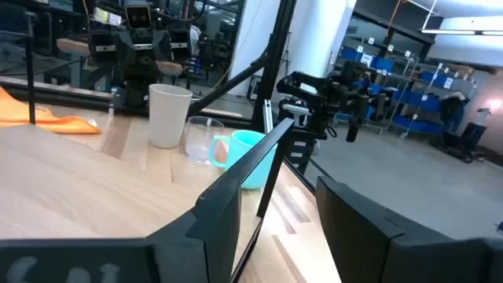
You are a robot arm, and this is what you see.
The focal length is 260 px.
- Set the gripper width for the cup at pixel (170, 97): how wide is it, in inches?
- Around 2.9 inches.
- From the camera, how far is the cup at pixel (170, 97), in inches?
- Around 19.6 inches.
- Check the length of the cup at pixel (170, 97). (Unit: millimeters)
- Around 138 millimeters.
